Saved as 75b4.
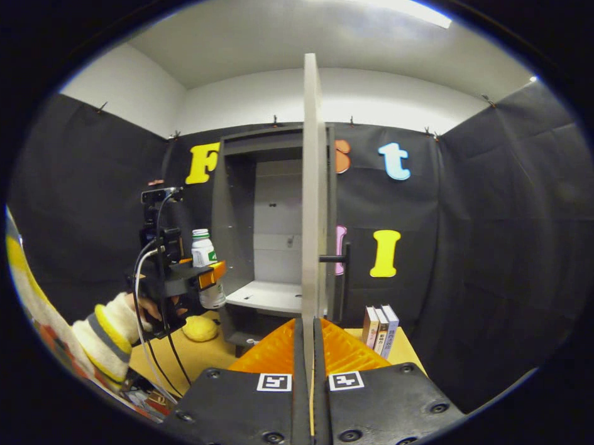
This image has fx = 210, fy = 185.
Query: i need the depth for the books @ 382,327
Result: About 52.4 cm from the camera.
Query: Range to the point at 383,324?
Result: Around 52.4 cm.
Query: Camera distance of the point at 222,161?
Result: It's roughly 61.3 cm from the lens.
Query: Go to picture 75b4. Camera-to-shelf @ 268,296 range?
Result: Close to 60.3 cm.
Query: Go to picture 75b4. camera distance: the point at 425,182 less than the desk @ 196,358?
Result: No
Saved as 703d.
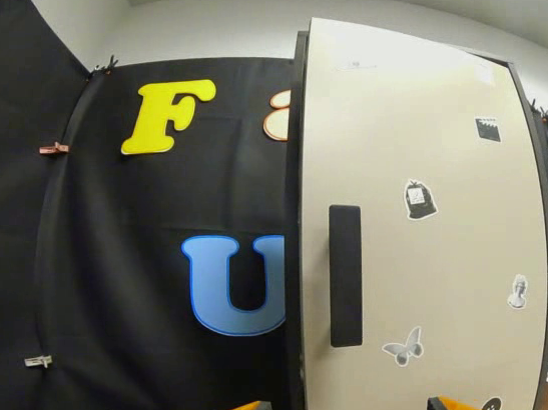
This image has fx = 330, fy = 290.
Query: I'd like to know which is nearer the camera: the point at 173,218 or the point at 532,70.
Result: It's the point at 173,218.
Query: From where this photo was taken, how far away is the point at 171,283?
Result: Looks like 85.9 cm.
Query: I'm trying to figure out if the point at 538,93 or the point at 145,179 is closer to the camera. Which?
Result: The point at 145,179, by the look of it.
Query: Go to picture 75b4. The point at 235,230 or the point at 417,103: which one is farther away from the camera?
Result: The point at 417,103 is further away.
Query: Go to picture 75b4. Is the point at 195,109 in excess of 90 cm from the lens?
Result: Yes
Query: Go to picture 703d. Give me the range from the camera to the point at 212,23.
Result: 119.0 cm.
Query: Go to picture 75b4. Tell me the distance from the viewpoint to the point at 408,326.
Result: The depth is 91.9 cm.
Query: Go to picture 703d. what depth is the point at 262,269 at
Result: 86.3 cm from the camera.
